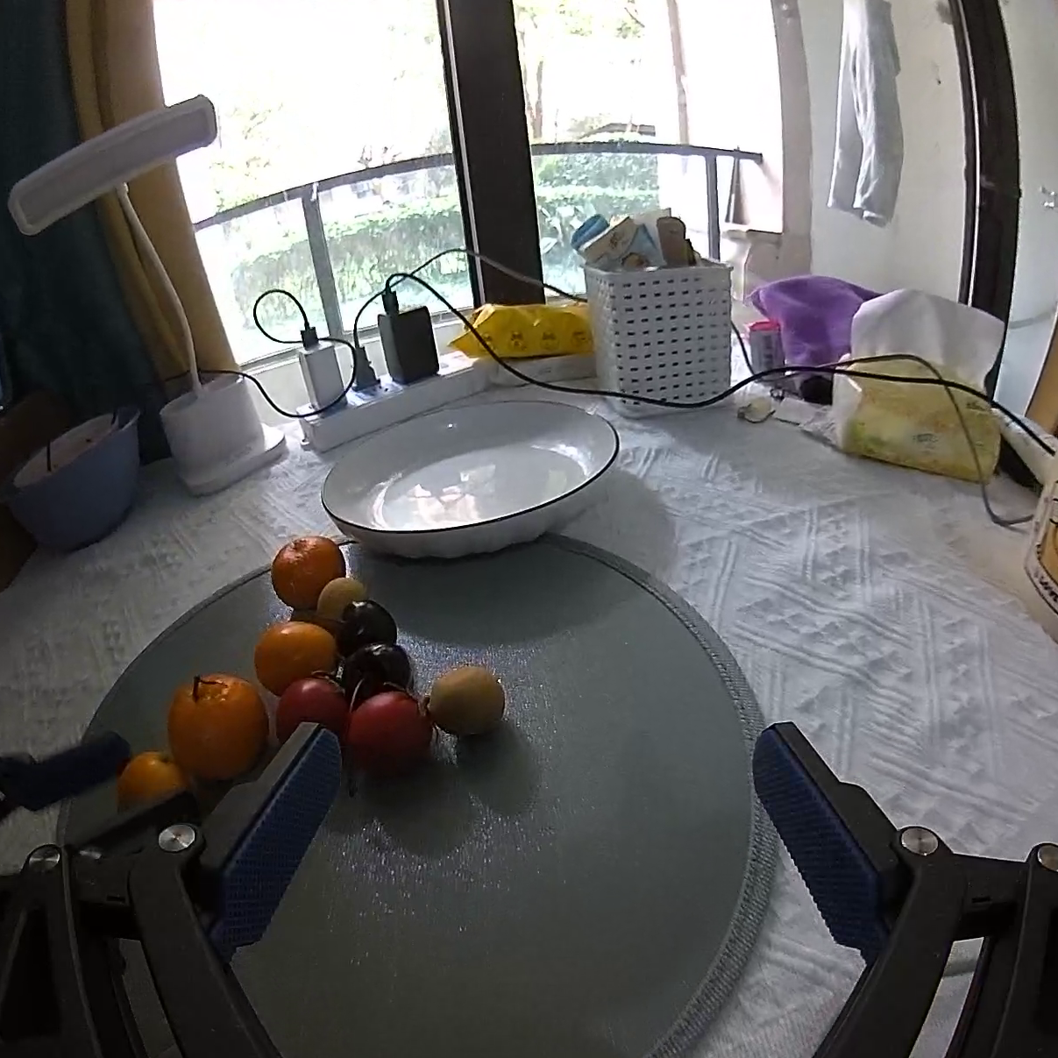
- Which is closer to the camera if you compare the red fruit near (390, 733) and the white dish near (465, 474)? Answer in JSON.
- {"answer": "red fruit"}
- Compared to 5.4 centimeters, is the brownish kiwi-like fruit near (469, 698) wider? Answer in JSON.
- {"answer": false}
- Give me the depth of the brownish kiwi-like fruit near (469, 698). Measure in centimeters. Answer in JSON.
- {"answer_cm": 18.1}
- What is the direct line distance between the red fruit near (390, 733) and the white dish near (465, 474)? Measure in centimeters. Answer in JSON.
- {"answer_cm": 21.0}
